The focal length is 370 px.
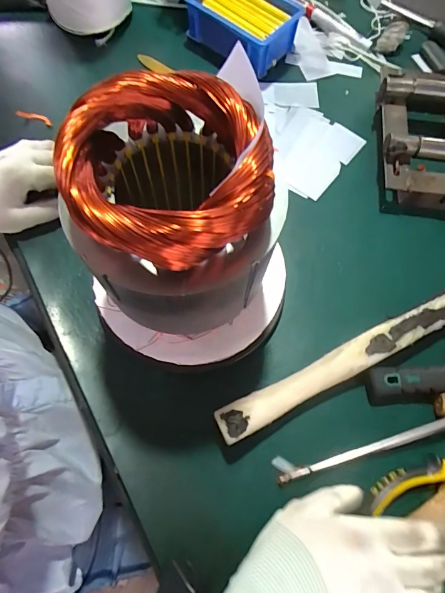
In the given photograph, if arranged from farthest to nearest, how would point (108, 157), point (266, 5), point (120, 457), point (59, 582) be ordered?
1. point (266, 5)
2. point (59, 582)
3. point (120, 457)
4. point (108, 157)

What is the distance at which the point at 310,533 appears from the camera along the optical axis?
0.267 meters

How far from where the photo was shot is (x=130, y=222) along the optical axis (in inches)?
7.82

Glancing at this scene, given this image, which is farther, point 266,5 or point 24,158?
point 266,5

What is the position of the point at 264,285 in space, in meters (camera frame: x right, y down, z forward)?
(0.043, -0.011, 0.376)

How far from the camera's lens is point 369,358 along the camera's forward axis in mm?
343

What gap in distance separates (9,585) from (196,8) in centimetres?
69.0

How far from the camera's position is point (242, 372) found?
14.22 inches

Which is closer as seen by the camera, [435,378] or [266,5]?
[435,378]

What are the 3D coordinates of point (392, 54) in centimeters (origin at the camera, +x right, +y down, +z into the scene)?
(24.9, -35.4, 53.6)

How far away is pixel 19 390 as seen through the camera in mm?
356

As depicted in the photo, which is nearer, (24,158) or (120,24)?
(24,158)

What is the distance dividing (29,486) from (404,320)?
39.3 centimetres

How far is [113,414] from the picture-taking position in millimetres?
342

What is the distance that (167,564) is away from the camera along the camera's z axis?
0.290 metres

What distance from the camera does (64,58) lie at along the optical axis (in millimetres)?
516

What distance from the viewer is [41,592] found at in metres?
0.358

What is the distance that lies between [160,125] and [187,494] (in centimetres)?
29.9

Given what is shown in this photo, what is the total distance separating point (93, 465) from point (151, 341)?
16.0 centimetres

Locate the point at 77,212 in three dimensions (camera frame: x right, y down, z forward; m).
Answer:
(-0.083, -0.048, 0.208)

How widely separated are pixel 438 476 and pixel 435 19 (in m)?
0.625

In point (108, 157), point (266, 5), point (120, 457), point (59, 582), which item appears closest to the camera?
point (108, 157)

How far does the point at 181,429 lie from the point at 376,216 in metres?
0.334
